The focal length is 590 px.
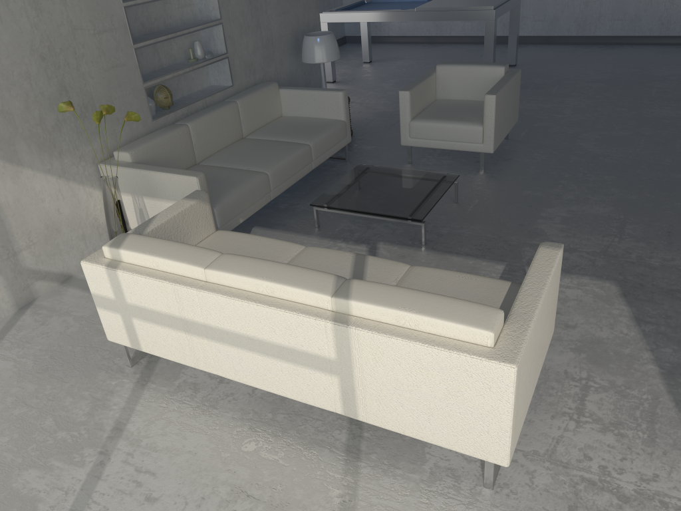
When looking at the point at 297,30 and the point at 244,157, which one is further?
the point at 297,30

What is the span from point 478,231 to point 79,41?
8.70 ft

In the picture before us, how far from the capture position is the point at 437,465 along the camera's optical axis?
218 cm

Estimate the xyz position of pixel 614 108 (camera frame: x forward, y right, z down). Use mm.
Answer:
(5578, 2588, -1393)

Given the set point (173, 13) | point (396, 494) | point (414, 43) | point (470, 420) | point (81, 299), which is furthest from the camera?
point (414, 43)

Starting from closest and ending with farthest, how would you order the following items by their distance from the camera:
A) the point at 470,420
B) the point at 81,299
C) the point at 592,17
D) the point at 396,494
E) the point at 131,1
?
the point at 470,420, the point at 396,494, the point at 81,299, the point at 131,1, the point at 592,17

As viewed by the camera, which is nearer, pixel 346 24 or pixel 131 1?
pixel 131 1

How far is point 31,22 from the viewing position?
10.4ft

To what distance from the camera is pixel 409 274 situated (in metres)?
2.65

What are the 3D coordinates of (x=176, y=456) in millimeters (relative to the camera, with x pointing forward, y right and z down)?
(2331, -648, 795)

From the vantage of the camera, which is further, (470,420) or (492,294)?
(492,294)

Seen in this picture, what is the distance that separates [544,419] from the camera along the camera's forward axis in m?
2.33

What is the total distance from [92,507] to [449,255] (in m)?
2.25

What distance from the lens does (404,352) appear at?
6.31 ft

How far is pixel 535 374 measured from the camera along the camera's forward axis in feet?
7.22

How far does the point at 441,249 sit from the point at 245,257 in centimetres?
158

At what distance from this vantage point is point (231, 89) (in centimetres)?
474

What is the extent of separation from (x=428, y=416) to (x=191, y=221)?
5.40 feet

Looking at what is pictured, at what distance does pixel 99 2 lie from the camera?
11.6ft

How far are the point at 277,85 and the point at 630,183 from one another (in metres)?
2.81

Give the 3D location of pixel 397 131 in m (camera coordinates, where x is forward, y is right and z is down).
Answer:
(5.54, 0.53, -1.17)

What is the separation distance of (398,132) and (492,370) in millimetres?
4021

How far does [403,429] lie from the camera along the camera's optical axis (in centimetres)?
211
